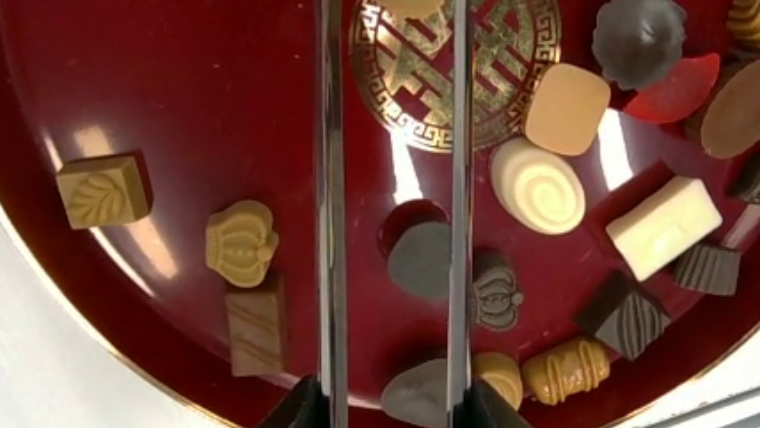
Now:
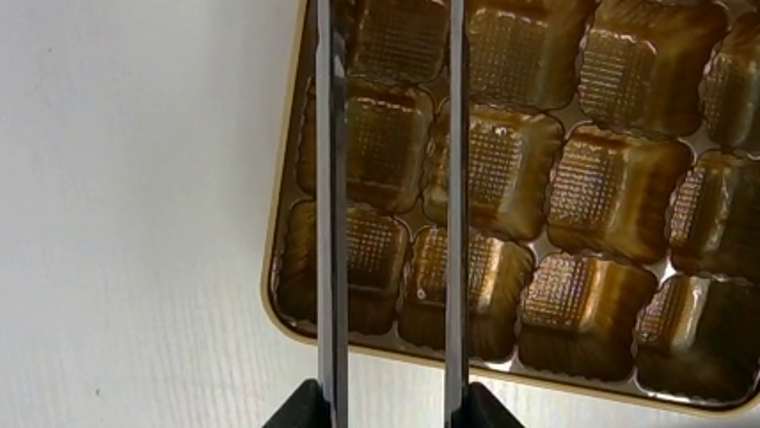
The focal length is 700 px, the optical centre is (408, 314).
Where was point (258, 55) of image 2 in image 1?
out of view
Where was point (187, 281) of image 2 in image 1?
out of view
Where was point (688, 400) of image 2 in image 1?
out of view
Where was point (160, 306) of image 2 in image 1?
out of view
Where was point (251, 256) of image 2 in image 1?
out of view
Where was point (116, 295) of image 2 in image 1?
out of view
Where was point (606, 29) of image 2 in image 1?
out of view
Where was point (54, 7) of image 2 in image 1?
out of view
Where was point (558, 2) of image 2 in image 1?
out of view
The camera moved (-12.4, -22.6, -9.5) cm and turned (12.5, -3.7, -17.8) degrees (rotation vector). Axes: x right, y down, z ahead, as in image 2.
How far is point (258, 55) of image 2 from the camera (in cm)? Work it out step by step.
Match in image 1: out of view, so can't triangulate
Depth by eye ~ 27.5 cm
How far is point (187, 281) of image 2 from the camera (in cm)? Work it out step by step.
Match in image 1: out of view, so can't triangulate
Depth by eye ~ 29.6 cm
